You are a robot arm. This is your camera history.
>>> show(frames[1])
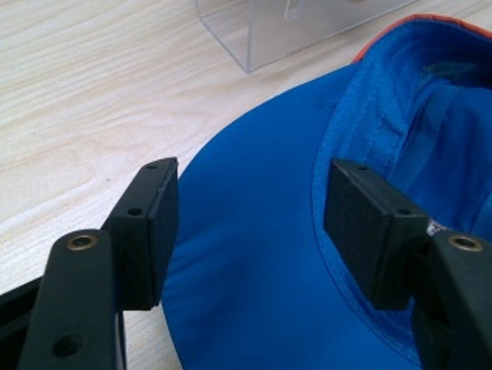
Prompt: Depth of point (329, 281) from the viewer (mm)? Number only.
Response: 135

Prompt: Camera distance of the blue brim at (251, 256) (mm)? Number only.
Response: 135

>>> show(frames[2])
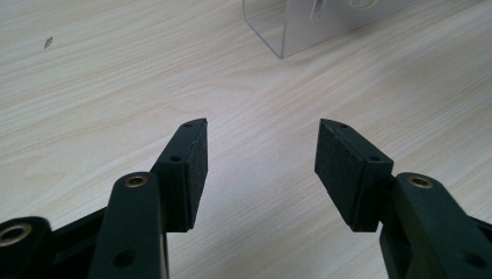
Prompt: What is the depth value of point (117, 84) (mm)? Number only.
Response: 198

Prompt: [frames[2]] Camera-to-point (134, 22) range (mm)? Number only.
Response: 240

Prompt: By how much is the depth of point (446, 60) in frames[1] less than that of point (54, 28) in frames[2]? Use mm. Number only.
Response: 66

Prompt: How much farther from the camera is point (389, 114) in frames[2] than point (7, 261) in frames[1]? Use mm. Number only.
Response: 38

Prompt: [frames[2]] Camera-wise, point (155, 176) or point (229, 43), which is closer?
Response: point (155, 176)

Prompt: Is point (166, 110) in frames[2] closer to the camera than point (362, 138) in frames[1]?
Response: No.

